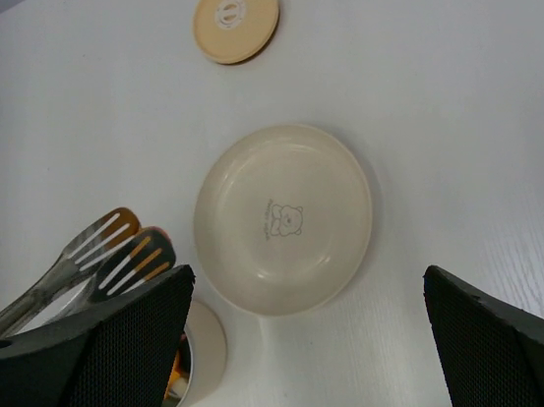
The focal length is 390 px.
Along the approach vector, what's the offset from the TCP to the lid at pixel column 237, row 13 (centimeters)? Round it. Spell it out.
forty-one centimetres

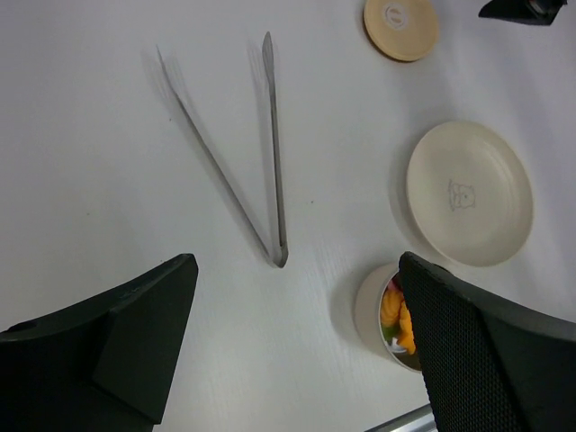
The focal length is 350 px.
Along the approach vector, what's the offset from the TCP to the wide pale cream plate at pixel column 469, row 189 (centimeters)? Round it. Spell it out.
twenty-six centimetres

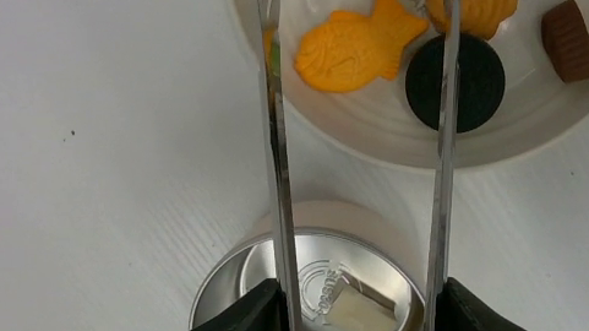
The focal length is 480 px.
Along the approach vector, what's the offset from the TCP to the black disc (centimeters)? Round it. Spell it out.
twelve centimetres

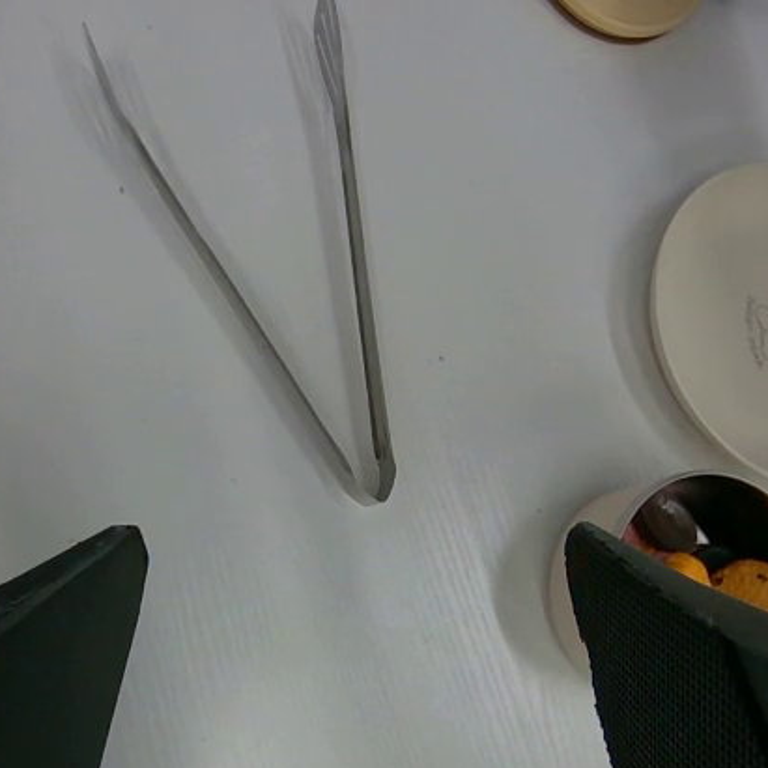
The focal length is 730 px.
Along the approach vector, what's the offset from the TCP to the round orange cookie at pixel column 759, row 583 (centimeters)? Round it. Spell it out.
ten centimetres

